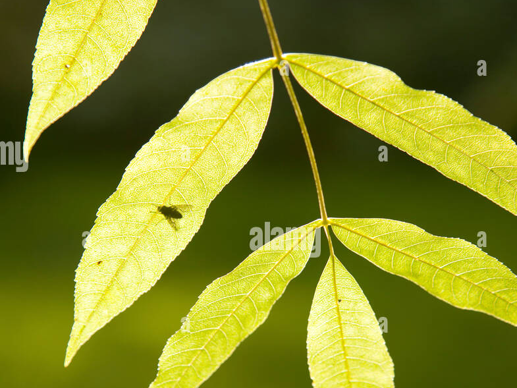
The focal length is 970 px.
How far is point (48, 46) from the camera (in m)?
0.199
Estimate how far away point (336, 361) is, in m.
0.212
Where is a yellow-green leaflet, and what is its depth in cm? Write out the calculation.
Location: (169, 189)
Edge pixels: (65, 360), (265, 60)
Size in the image = sqrt((265 - 65)^2 + (360 - 60)^2) = 361 px
Real size: about 7.8 cm
Distance from the camera = focal length * real size / size in the image = 970 * 7.8 / 361 = 21.0 cm
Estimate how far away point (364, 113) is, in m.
0.221
